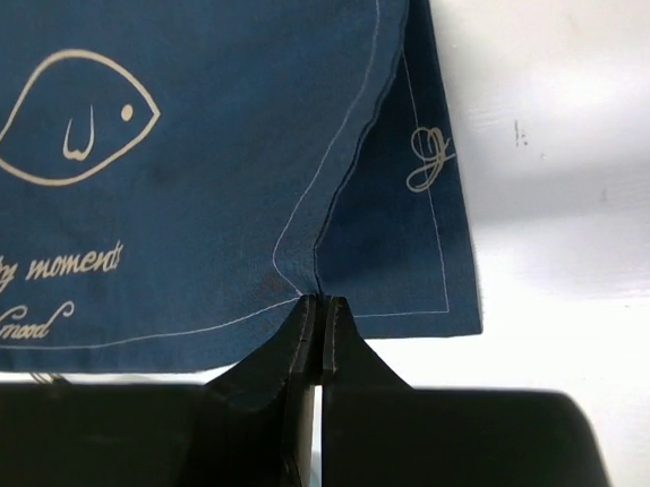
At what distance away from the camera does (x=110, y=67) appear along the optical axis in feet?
1.127

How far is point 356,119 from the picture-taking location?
251 mm

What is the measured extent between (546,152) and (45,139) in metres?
0.392

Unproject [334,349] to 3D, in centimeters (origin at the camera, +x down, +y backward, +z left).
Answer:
(2.3, -9.7, -0.2)

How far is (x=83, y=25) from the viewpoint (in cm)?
34.3

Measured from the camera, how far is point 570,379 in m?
0.261

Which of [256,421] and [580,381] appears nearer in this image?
[256,421]

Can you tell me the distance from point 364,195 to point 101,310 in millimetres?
252

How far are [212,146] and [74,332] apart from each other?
8.76 inches

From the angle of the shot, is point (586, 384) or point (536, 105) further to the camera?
point (586, 384)

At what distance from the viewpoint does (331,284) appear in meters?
0.290

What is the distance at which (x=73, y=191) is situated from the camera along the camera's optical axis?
0.381 meters

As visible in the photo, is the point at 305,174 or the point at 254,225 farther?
the point at 254,225

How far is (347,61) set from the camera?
0.828 feet

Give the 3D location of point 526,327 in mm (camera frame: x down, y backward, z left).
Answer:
(51, -264, -122)

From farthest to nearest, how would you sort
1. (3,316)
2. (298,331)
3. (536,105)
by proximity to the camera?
(3,316) → (536,105) → (298,331)

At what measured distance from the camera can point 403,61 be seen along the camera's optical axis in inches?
9.82

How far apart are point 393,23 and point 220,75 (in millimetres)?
121

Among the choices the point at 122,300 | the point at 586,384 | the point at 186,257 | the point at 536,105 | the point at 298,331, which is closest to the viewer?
the point at 298,331

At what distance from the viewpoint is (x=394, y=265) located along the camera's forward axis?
27.9 cm

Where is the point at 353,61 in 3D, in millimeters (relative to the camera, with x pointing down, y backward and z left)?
(-102, -250, -16)

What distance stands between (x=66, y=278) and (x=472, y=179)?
344 mm
